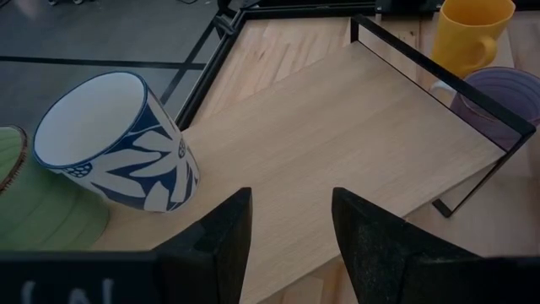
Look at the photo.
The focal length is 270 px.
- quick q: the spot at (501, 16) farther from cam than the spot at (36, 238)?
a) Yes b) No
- a
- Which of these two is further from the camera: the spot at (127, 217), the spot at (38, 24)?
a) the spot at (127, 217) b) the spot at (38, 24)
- b
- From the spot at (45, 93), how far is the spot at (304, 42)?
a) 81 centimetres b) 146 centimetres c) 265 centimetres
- c
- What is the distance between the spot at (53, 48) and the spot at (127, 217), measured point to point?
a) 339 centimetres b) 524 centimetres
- a
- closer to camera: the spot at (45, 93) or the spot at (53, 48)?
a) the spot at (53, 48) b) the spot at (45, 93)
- b
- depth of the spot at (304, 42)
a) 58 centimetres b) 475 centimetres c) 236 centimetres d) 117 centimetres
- a
